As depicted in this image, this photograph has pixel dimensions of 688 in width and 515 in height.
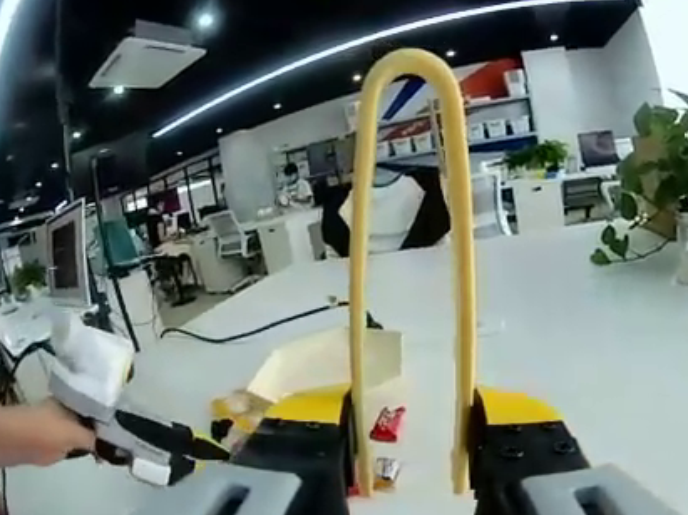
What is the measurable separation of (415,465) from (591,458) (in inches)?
6.00

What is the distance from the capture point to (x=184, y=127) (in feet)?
17.102

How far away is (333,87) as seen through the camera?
5004 mm

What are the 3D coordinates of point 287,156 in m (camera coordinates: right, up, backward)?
(-0.927, 1.557, -5.331)

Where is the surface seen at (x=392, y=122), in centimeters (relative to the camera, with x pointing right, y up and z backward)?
(68.7, 202.9, -500.6)

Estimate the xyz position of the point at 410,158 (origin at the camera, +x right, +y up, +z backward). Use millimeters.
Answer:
(949, 1447, -4905)

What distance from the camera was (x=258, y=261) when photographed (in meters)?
4.237

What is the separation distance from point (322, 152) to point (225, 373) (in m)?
3.762

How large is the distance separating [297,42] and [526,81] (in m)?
3.104

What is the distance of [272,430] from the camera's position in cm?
8.0

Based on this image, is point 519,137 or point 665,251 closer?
point 665,251

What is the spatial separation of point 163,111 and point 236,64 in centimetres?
155.9

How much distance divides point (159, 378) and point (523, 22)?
497.3 centimetres

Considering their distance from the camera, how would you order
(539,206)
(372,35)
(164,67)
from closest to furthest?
(539,206) → (164,67) → (372,35)

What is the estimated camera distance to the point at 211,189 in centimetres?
540.7

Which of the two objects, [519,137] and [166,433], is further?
[519,137]

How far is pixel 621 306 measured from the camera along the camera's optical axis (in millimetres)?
392

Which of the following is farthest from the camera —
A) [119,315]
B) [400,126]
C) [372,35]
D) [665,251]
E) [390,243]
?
[400,126]

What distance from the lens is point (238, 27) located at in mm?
2966

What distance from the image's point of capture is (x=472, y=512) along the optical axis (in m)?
0.201

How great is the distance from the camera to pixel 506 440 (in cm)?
6.9

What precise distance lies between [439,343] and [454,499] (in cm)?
27.9

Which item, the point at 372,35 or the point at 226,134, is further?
the point at 226,134
